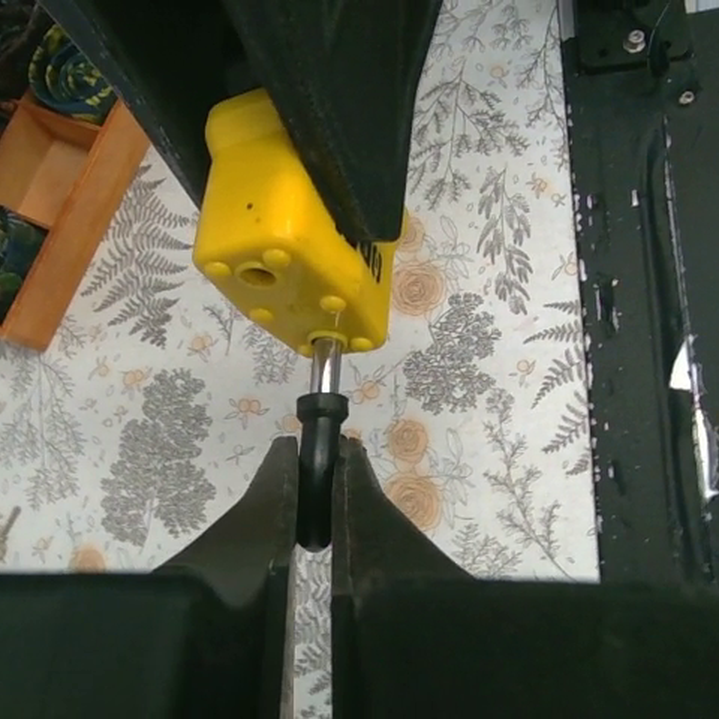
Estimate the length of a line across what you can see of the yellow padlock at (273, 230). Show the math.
Actual size: about 4.9 cm
Opposite edges: (213, 159), (375, 348)
Apparent size = sqrt((375 - 213)^2 + (348 - 159)^2) = 249 px
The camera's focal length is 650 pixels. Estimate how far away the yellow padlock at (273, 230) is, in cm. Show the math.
Distance from the camera = focal length * actual size / apparent size = 650 * 4.9 / 249 = 12.8 cm
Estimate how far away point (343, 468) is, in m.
0.12
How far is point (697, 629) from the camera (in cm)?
3.2
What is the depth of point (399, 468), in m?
0.43
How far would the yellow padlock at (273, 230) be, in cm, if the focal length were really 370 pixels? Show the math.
Distance from the camera = focal length * actual size / apparent size = 370 * 4.9 / 249 = 7.3 cm
